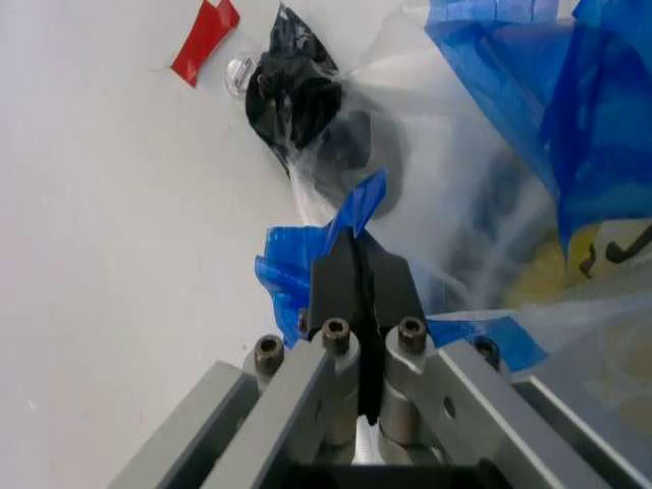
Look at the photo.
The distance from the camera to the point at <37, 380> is 0.271 m.
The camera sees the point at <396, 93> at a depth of 0.216 m.
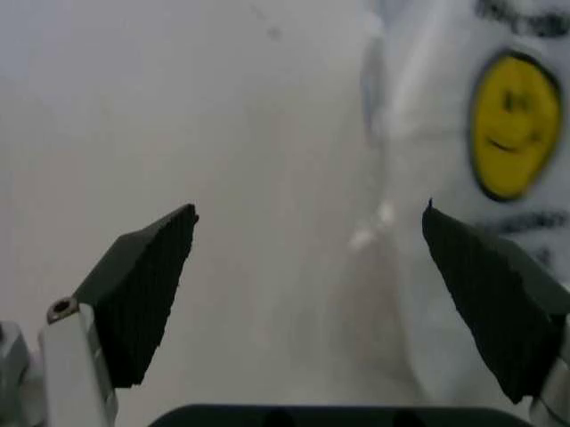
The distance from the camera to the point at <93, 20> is 0.244 m.
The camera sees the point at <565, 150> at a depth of 0.318 m.
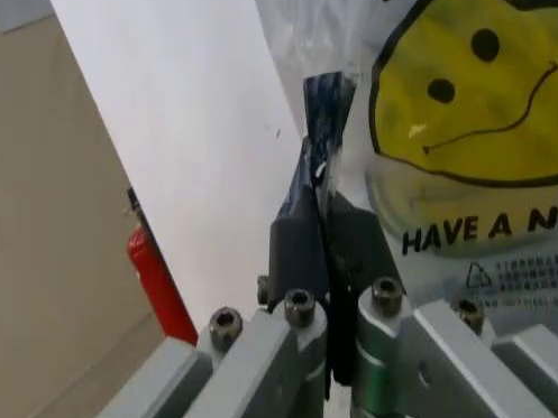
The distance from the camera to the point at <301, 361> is 0.085 m.
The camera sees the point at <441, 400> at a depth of 0.073 m.
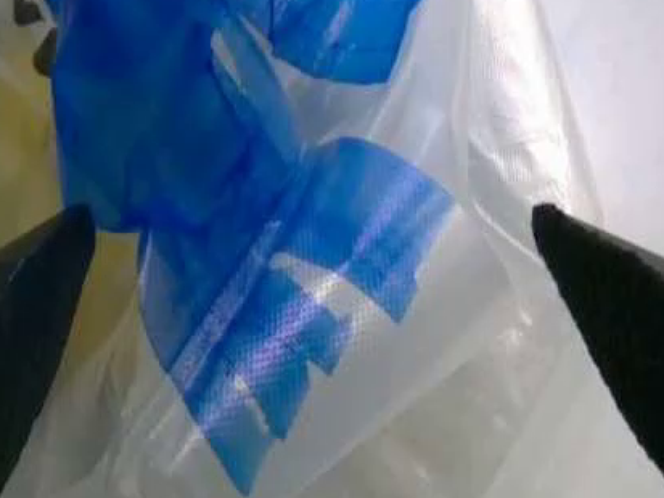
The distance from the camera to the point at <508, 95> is 0.198 m.
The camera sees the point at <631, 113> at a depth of 0.209 m.
